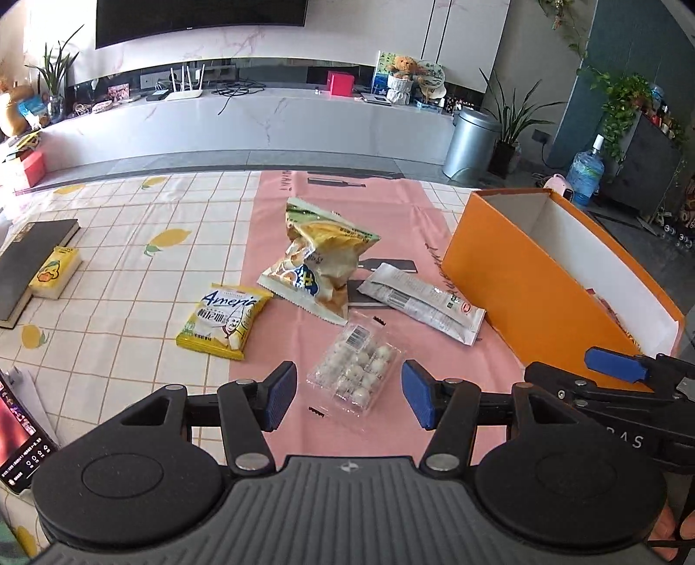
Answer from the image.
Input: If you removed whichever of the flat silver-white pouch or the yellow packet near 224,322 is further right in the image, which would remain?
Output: The yellow packet.
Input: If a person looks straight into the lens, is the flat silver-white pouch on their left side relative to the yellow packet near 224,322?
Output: Yes.
